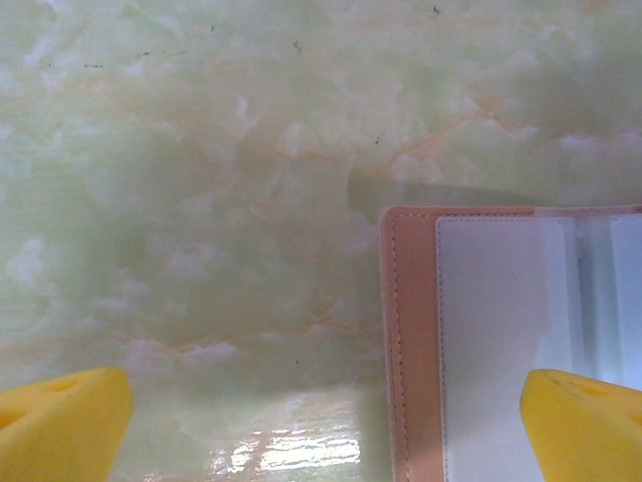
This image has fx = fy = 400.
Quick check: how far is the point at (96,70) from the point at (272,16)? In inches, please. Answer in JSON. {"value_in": 2.4}
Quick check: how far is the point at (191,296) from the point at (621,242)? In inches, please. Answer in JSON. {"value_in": 6.0}
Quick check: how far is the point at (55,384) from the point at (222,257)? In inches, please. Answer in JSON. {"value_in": 2.4}
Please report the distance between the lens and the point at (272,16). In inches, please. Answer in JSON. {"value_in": 5.3}
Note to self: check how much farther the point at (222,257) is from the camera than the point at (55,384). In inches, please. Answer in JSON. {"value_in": 2.1}
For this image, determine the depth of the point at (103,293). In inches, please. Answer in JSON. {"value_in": 5.0}
